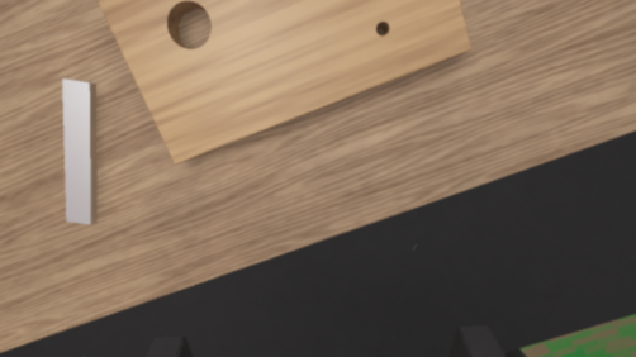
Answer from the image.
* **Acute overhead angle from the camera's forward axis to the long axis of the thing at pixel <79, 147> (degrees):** 8 deg
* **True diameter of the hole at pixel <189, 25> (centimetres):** 2.3 centimetres
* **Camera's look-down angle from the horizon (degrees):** 79 deg
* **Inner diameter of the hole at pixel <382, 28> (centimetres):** 0.7 centimetres
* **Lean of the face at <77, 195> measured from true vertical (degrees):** 90 deg
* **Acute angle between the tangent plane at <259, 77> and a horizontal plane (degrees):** 0 deg
